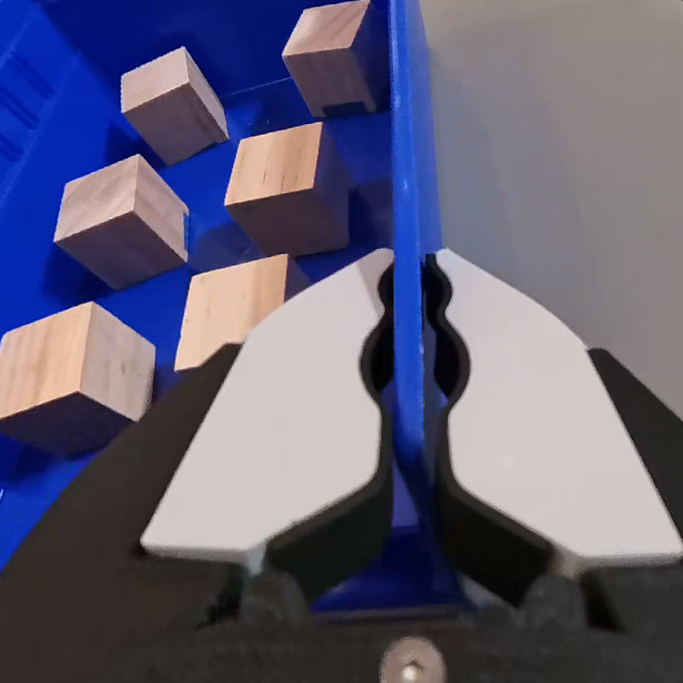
Say how much deeper the surface at column 677, row 263 sits than the blue plastic bin seen at column 403, row 25. Answer in centimeters.
About 4.0 centimetres.

Say how much deeper the surface at column 367, row 281 sits than the surface at column 606, row 472. Answer in centimeters.
About 4.2 centimetres.

Kindly provide the distance between the blue plastic bin seen at column 403, row 25 and the surface at column 677, row 263. Answer in centimeters.
About 12.5 centimetres.

Camera-to-surface at column 283, row 487 range in centimeters?
About 7.6 centimetres.

The surface at column 285, row 453 — depth in centimeters?
About 8.0 centimetres.

Compute the depth of the surface at column 652, row 511 in camera coordinates. Answer in centimeters.
About 6.7 centimetres.

From this vantage point, how far off is the surface at column 507, row 415 in centimeters?
About 8.2 centimetres.

